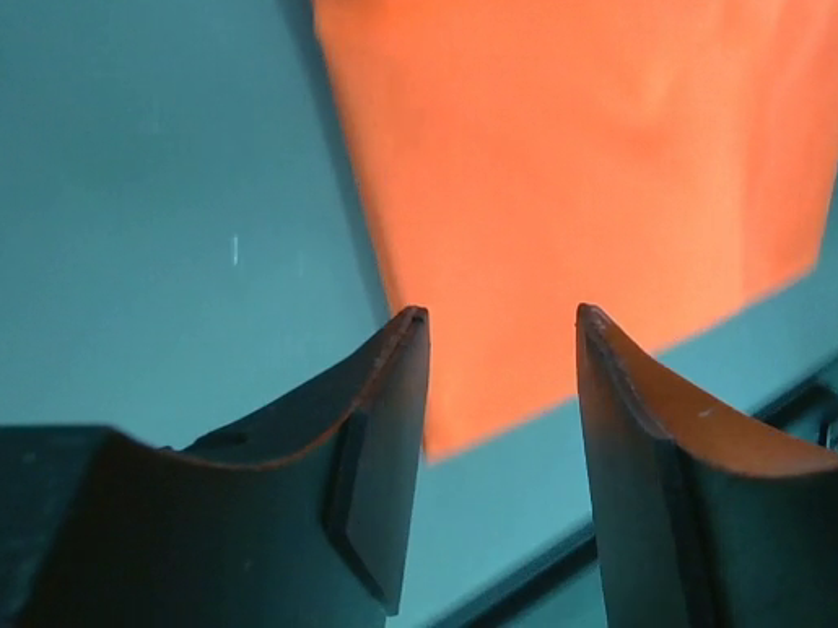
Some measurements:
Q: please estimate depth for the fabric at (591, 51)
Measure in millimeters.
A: 207 mm
